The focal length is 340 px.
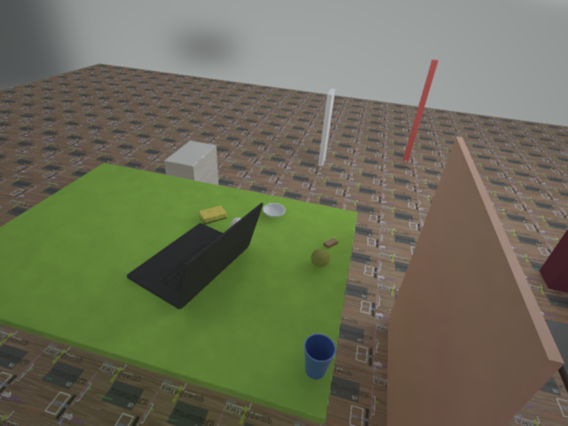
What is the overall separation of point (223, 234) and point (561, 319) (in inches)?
78.41

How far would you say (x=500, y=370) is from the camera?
606mm

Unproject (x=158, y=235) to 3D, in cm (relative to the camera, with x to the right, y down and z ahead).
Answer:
(-46.5, 8.4, 125.2)

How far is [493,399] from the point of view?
613 mm

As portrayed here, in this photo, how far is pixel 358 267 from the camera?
2093 millimetres

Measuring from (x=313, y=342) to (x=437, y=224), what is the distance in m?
0.657

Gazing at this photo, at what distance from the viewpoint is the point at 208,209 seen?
4.456ft

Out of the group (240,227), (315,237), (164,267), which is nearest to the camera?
(240,227)

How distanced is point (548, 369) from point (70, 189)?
1670mm

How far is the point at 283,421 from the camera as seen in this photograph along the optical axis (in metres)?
1.346

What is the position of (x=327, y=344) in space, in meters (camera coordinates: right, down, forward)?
(0.108, 0.325, 0.835)

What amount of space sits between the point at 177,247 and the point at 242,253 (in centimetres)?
23.1

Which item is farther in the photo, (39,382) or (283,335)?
(39,382)

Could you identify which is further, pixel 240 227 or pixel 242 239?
pixel 242 239

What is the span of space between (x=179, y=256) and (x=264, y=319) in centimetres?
37.9

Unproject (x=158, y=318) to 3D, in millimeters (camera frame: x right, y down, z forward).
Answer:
(-356, 298, 958)

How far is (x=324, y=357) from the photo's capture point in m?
0.857

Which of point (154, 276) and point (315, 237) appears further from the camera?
point (315, 237)

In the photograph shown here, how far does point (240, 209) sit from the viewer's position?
4.673ft

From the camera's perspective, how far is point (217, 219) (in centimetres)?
134.4

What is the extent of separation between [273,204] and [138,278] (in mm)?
604

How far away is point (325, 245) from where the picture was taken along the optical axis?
1.251 m

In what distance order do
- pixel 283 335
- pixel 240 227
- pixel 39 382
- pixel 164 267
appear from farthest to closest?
1. pixel 39 382
2. pixel 164 267
3. pixel 240 227
4. pixel 283 335
